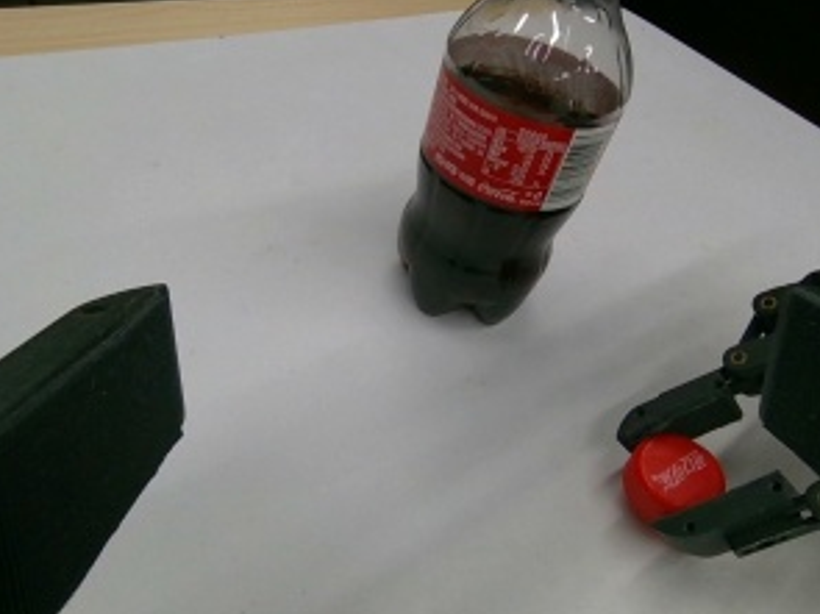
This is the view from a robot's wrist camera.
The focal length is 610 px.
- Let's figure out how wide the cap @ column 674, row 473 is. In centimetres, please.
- ~3.1 centimetres.
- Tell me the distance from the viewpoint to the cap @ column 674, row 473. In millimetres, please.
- ~196 millimetres.
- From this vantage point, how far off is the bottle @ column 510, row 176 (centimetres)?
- ~19.9 centimetres.
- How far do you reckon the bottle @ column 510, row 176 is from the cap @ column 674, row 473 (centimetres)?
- ~11.1 centimetres.
